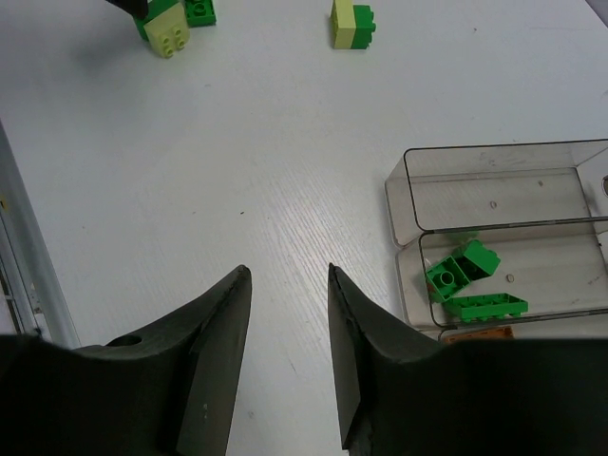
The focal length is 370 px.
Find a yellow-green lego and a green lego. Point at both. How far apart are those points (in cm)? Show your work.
Yellow-green lego: at (167, 30), depth ≈ 38.0 cm
Green lego: at (446, 279), depth ≈ 34.6 cm
Difference across the image ≈ 37.3 cm
Depth difference = 38.0 - 34.6 = 3.4 cm
Total distance = √(difference across the image² + depth difference²) = √(37.3² + 3.4²) = 37.5 cm
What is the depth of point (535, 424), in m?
0.029
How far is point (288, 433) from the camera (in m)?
0.315
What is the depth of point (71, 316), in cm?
32.6
